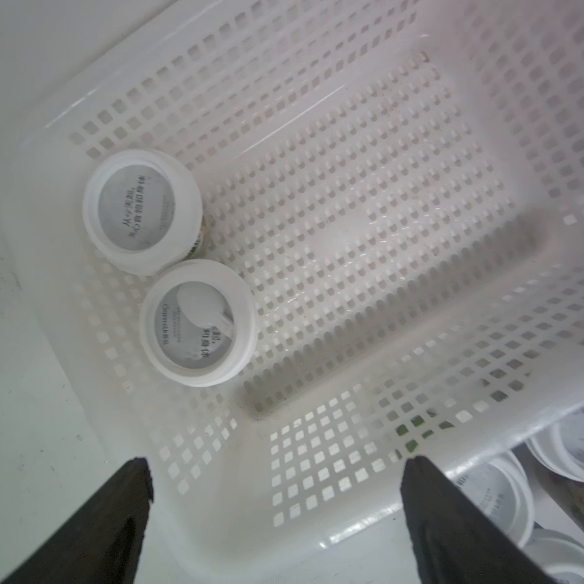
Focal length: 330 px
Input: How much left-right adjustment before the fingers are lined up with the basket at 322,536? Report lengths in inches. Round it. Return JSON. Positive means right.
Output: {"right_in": 1}
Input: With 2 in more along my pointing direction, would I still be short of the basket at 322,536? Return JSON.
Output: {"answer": false}
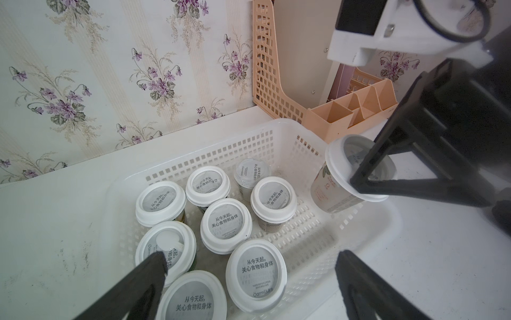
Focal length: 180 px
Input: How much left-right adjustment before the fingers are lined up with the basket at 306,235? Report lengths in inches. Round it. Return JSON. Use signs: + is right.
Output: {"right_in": 4}
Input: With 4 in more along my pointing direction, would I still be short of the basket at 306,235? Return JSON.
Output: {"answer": true}
